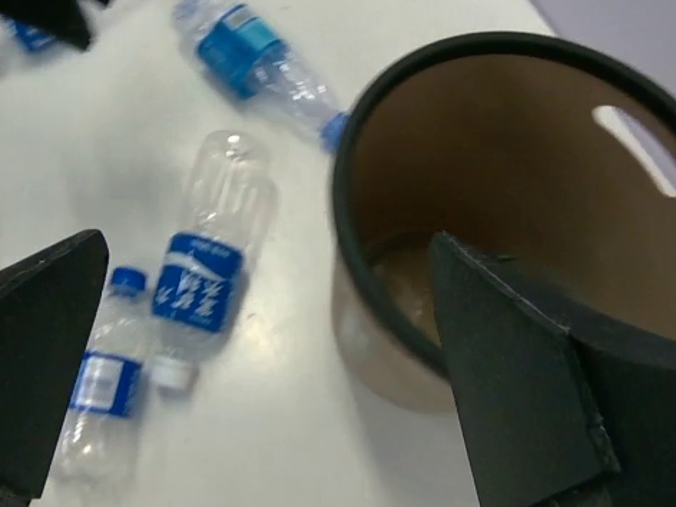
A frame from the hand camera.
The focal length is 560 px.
Toward which side of the frame must the blue-capped bottle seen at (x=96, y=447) be moved to get to the label? Say left or right.

right

On screen, is the blue-capped bottle positioned down or up compared with the label?

down

Can you tell me if the label is too wide for a gripper that opens to 30 millimetres? Return a boolean.

true

